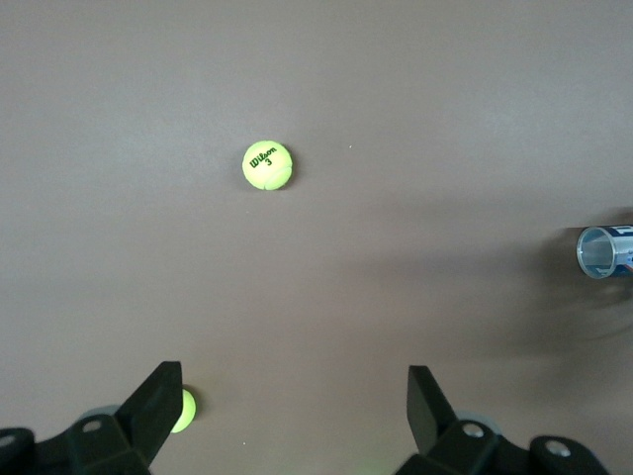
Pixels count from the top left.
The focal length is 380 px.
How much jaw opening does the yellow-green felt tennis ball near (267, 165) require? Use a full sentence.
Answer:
From the image, the width of the yellow-green felt tennis ball near (267, 165) is estimated at 0.067 m.
